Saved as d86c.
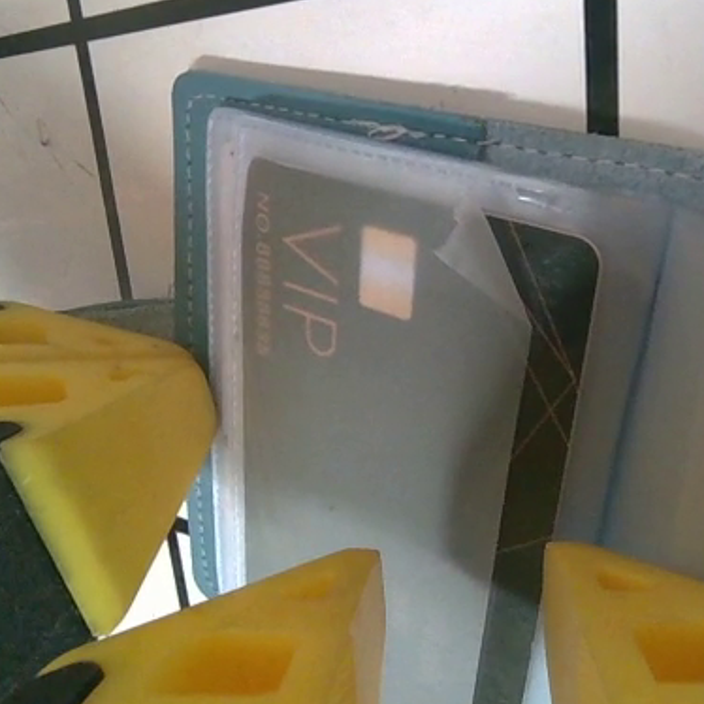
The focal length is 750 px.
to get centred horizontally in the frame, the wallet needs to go left.
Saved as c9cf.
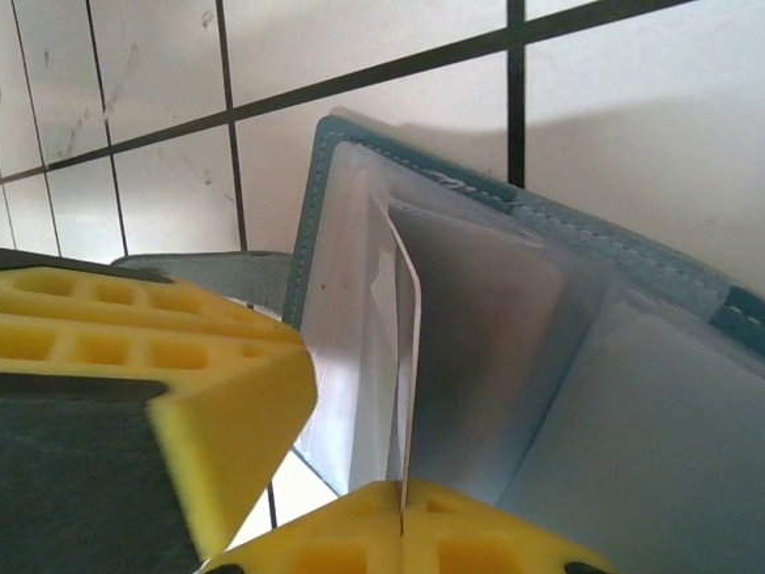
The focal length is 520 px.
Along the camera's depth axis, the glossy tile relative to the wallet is farther.
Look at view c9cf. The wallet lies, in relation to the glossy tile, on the right side of it in the image.
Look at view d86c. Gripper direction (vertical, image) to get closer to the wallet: up.
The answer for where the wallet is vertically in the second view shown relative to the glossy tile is down.
